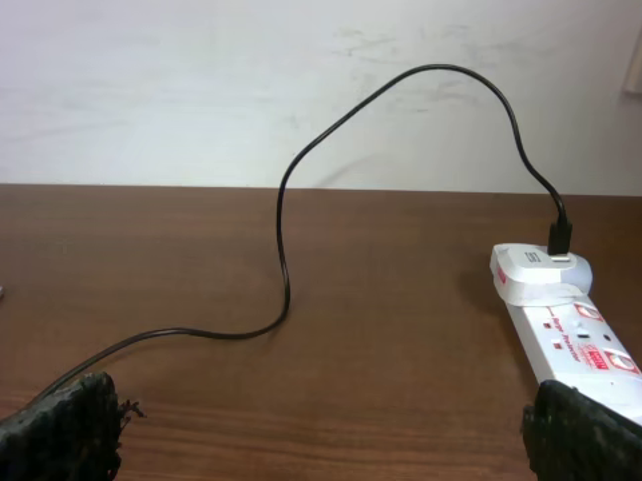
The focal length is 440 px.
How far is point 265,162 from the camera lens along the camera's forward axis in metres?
0.617

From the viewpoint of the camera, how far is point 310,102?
57.0 cm

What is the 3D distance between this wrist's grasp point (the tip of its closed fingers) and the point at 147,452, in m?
0.229

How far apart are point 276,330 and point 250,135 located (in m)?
0.325

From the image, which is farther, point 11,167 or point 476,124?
point 11,167

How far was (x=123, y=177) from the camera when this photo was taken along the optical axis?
2.117 feet

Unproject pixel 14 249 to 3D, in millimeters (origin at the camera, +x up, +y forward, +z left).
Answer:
(-10, 493, 347)

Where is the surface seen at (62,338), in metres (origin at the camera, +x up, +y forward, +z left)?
(-0.082, 0.363, 0.216)

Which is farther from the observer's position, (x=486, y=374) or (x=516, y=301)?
(x=516, y=301)

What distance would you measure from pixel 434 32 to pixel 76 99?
0.478 m

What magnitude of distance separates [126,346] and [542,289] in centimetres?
33.6

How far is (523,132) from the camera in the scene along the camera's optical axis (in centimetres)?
56.7

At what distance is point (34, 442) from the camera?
70mm

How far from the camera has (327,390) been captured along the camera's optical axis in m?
0.312

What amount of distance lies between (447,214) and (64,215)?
496 mm

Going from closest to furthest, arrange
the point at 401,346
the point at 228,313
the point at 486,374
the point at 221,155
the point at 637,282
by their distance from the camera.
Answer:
the point at 486,374 → the point at 401,346 → the point at 228,313 → the point at 637,282 → the point at 221,155

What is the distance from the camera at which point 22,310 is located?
0.396m

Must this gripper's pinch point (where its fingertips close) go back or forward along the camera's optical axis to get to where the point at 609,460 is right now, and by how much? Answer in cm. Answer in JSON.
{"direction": "back", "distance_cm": 2.7}

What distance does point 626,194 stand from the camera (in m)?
0.597

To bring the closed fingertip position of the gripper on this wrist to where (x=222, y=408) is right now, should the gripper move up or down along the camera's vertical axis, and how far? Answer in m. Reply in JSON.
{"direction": "down", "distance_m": 0.081}

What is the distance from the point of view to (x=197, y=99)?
580 millimetres

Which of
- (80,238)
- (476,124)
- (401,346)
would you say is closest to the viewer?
(401,346)

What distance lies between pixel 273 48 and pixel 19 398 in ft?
1.473

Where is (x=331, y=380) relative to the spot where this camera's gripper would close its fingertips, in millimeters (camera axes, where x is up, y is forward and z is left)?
(-69, 226, -6)

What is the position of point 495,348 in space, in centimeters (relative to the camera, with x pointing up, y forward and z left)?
(-8.6, 34.6, -14.0)

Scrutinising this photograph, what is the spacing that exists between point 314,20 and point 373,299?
34.6cm

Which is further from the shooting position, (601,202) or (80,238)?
(601,202)
